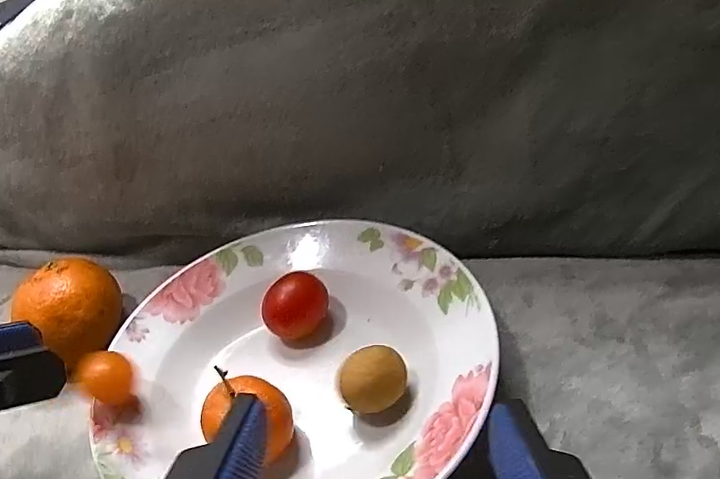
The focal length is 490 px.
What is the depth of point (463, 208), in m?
0.25
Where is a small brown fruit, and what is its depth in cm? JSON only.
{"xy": [373, 374], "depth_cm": 18.6}
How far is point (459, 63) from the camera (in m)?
0.20
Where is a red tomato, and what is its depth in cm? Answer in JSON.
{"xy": [294, 306], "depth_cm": 22.3}
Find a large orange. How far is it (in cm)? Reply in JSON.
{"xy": [69, 299], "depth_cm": 23.0}
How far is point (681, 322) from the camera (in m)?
0.20
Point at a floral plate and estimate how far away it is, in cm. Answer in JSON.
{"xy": [352, 474], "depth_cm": 16.9}
